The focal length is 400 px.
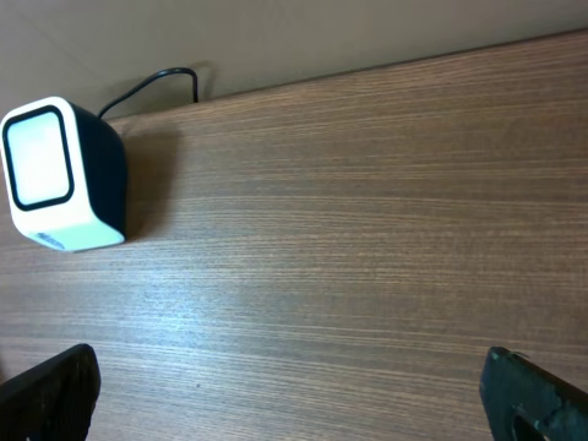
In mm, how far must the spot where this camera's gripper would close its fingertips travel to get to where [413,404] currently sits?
204

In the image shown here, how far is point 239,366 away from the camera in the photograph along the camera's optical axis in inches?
12.10

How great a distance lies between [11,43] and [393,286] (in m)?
0.380

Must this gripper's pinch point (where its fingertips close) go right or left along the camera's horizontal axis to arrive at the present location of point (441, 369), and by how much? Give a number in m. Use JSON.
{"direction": "right", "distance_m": 0.098}

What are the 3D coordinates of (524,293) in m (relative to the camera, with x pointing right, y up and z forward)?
(0.150, -0.047, 0.258)

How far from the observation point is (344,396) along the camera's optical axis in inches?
10.91

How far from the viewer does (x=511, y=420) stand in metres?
0.083

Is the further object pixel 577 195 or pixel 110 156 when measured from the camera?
pixel 110 156

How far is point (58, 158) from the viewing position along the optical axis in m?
0.329

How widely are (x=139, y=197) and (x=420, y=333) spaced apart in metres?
0.282

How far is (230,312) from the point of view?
32.2 cm

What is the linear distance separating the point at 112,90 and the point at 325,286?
11.59 inches

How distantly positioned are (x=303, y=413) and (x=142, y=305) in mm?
169

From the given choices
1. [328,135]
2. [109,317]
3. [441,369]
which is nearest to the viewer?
[441,369]

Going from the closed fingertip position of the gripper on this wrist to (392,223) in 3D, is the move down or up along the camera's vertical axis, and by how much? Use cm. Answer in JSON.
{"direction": "up", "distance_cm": 3.2}

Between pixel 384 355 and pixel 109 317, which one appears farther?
pixel 109 317

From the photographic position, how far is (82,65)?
0.365 meters

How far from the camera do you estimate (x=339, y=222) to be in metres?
0.313

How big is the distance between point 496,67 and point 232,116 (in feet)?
0.743

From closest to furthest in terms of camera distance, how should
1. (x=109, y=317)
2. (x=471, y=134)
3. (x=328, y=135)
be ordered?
(x=471, y=134) < (x=328, y=135) < (x=109, y=317)

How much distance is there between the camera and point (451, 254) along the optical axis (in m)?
0.279

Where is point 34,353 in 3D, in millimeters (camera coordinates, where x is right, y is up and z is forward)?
(-250, -128, 378)

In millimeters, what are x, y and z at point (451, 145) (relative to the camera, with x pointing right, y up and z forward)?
(119, 57, 300)

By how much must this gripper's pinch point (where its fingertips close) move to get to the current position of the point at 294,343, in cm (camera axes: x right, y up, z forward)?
(0.2, -5.8, 20.3)

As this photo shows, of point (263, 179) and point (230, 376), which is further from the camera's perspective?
point (263, 179)

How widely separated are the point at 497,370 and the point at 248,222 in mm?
267

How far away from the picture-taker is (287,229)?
12.82 inches
